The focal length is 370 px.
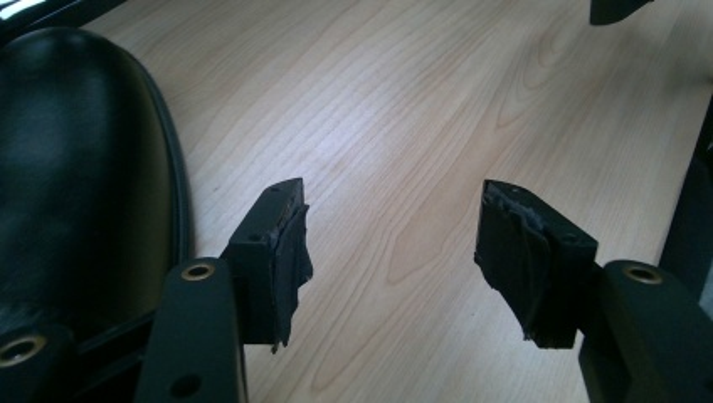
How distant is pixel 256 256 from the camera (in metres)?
0.072

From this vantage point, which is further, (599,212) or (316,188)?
(599,212)

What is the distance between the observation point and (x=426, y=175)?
0.206 metres

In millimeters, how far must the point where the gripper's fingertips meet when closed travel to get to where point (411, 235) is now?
81

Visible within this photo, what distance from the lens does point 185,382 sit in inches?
1.93

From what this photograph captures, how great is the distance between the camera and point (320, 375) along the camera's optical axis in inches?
6.15

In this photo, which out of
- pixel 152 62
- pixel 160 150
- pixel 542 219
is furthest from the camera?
pixel 152 62

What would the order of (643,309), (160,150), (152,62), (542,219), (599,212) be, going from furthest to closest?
(599,212) > (152,62) > (160,150) > (542,219) > (643,309)

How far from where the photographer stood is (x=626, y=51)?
0.295m

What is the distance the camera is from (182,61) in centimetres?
19.9

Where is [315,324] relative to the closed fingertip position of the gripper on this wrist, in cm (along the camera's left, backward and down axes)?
(2.8, -5.1, 4.9)

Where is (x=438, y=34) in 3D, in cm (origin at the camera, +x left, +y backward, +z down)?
(-5.8, -25.3, -11.6)

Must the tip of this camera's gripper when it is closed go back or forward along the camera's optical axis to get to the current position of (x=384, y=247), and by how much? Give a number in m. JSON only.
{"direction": "forward", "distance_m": 0.072}

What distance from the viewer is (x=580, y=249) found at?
0.070m

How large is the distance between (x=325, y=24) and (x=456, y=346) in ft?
0.670

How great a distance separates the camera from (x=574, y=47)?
0.924ft

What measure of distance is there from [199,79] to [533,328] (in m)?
0.195

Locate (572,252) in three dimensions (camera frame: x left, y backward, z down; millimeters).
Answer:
(-42, -70, 10)

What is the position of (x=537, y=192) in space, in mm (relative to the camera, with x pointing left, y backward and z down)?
(-110, -220, -5)

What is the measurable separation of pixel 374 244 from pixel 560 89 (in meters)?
0.187

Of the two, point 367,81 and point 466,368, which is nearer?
point 466,368

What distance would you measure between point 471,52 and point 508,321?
0.586ft

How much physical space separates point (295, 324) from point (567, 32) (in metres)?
0.300

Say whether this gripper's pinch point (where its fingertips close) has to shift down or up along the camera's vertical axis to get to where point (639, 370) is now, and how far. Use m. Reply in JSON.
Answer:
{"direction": "down", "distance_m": 0.018}

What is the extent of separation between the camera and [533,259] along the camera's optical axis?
7.9cm

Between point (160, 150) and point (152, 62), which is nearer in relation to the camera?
point (160, 150)

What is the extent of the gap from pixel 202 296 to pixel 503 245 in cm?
7.0
